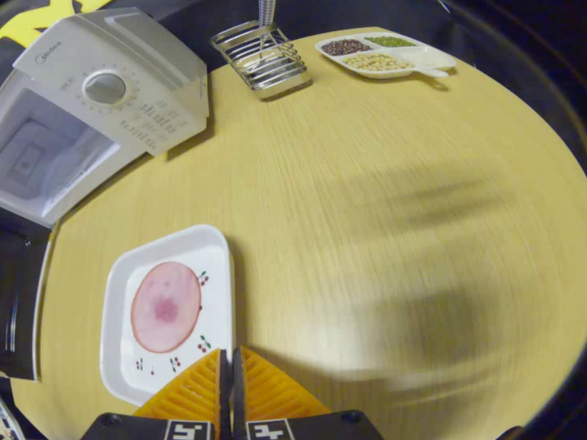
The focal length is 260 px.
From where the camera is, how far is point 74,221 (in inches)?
12.15

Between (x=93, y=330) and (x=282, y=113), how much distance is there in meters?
0.33

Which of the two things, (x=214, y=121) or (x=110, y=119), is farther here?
(x=214, y=121)

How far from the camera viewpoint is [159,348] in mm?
145

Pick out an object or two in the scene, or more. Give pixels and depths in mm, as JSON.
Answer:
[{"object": "wooden table", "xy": [386, 198], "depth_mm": 161}]

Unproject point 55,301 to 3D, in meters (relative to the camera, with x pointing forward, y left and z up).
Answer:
(0.231, 0.347, -0.130)

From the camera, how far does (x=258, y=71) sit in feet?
0.81

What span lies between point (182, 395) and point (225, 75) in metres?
0.46

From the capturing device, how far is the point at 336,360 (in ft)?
0.39

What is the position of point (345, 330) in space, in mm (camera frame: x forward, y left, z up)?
(128, -33, -67)

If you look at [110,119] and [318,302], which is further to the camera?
[110,119]

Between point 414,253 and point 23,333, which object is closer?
point 414,253

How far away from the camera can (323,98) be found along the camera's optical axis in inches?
9.23

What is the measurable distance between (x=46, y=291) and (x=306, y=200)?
0.44 metres

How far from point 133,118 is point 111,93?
1.79 inches

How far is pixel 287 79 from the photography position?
24.2 cm

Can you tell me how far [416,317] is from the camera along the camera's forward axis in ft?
0.39

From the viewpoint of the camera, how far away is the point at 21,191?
252 mm
